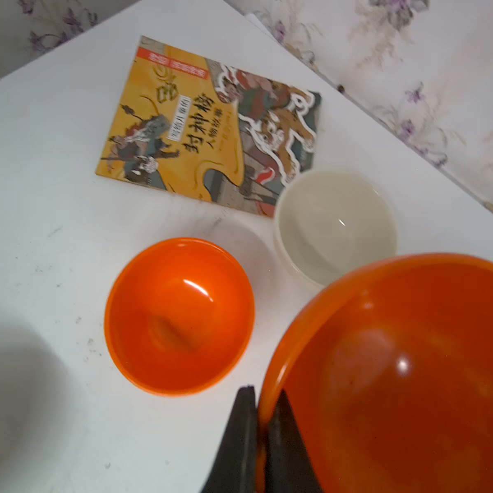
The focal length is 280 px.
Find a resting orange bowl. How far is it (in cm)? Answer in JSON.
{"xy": [179, 315], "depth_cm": 23.9}
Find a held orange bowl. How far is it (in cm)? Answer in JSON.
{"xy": [422, 375], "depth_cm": 12.6}
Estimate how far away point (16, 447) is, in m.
0.216
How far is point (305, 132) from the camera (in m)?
0.340
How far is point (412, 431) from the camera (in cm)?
12.5
